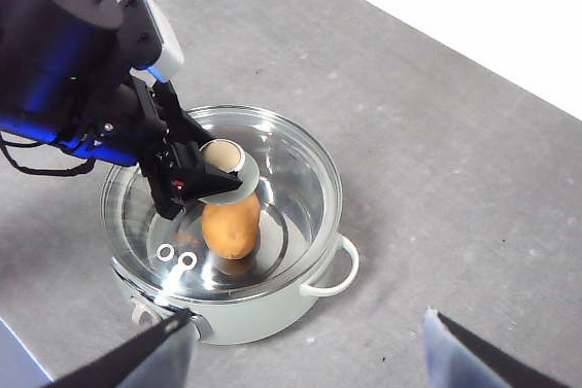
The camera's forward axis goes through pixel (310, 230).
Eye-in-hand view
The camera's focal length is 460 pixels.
where is the lid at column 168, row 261 relative to the camera? answer as x, y, z in millimetres, using x right, y down, z forward. -> (-142, 32, 465)
How far is the potato from the closed-fingertip point along each camera axis (x right, y down, z forward)? Report x, y, z in millimetres, measured from the fingertips. -> (-84, -30, 357)
